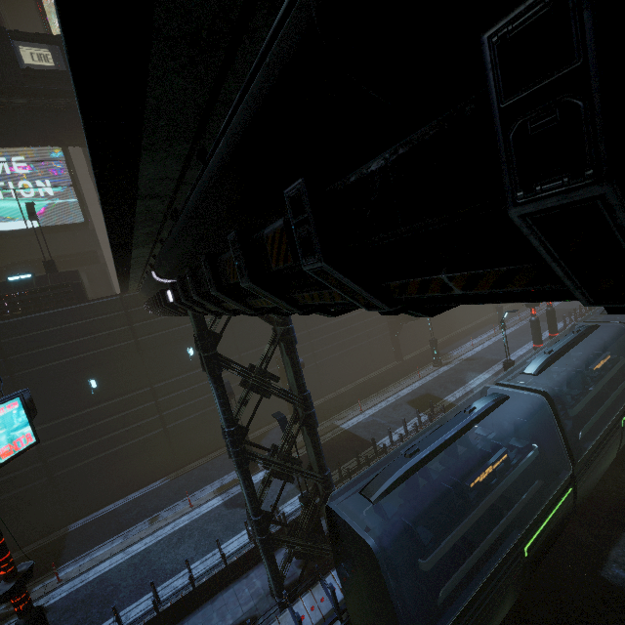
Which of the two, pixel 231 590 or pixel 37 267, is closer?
pixel 231 590

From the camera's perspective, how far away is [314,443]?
1082 cm

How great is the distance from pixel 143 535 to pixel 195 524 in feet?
8.94

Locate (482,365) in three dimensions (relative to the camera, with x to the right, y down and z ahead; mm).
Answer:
(13692, 4276, 25109)

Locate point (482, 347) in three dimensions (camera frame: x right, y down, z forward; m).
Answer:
(15.82, 3.22, 29.02)

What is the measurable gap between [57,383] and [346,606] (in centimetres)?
1813

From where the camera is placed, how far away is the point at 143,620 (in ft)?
34.7

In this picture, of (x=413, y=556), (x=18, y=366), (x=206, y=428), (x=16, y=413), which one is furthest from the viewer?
(x=206, y=428)

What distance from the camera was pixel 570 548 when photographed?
11141 mm

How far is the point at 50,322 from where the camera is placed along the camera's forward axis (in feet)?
57.0

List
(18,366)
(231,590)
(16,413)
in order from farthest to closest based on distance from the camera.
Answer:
(18,366) → (231,590) → (16,413)

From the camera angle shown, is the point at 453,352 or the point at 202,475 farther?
the point at 453,352

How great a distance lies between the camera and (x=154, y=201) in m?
4.43

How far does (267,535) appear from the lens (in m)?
9.73

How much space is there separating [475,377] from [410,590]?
1770 cm

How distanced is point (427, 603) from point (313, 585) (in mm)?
3917

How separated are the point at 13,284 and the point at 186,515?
51.6ft

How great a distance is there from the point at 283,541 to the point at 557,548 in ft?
32.4

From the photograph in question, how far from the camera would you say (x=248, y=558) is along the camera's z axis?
12.2 meters

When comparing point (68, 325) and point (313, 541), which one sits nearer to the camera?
point (313, 541)

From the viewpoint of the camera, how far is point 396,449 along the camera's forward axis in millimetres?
16312

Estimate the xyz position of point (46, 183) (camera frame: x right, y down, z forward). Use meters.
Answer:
(-21.66, -10.53, 25.44)

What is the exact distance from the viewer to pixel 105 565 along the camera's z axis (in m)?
14.1
